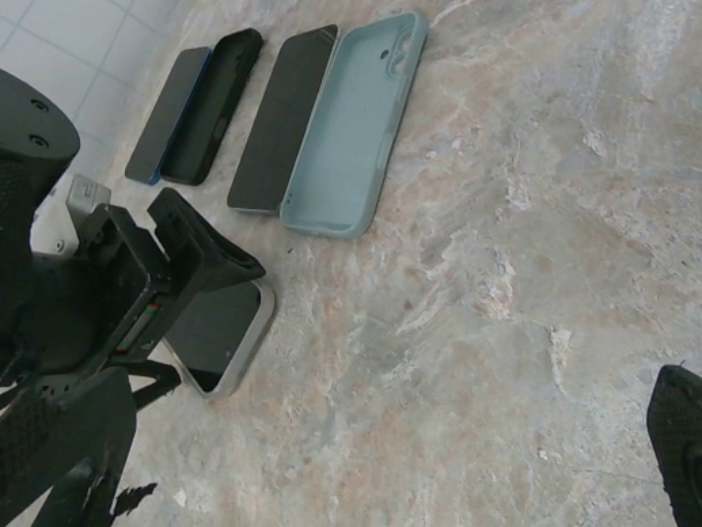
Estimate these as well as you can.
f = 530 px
Moving the grey-rimmed phone located at 220,330 horizontally to reach the empty light teal case located at 356,124: right or left?
right
Seen from the wrist camera, is moving the empty light teal case located at 356,124 toward the black case located at 213,103 a move to the right or to the left?
left
Considering the location of the empty light teal case located at 356,124, what displacement along the camera's left/right, up/down and forward/back would the dark phone located at 284,117 need to reach it? Round it.
right 0.05 meters / down 0.01 meters / back 0.04 meters
Would the fingertips end up beyond the black case located at 213,103 if the gripper moved forward exactly 0.5 meters? (Y/N)
Y
In the frame, which way do you look from the grey-rimmed phone located at 220,330 to find the empty light teal case located at 356,124: down or up?
up
Does the grey-rimmed phone located at 220,330 need to move down or up in the image so that it reaches the black case located at 213,103?
up
